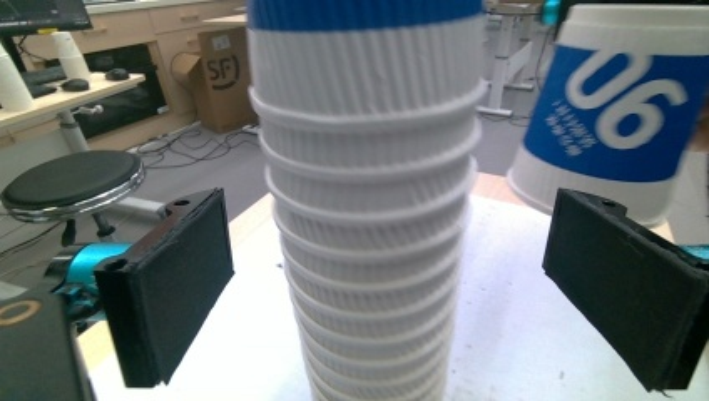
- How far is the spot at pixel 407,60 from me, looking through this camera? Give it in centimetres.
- 8.9 cm.
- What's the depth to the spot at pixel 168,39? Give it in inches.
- 95.0 in.
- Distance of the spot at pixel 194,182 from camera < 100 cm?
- No.
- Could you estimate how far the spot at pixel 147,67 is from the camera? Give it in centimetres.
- 239.3 cm.
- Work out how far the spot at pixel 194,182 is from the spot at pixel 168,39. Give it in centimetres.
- 116.0 cm.
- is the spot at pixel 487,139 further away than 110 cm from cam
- Yes.
